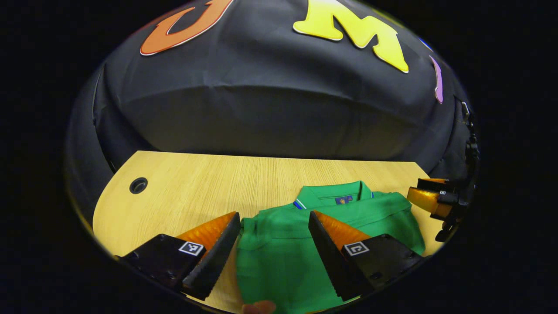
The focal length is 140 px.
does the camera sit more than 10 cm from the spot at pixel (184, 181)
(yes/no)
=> Yes
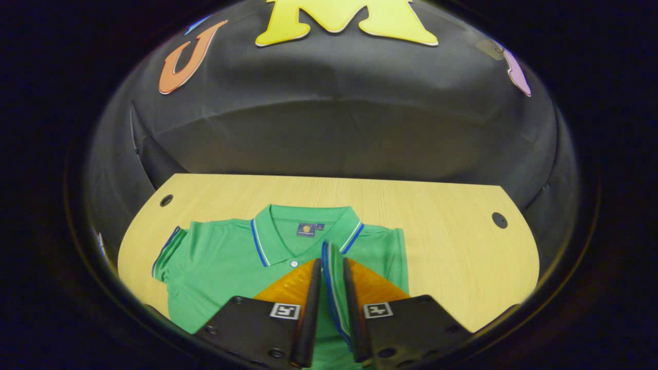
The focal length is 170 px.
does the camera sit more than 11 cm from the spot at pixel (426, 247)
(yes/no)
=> Yes
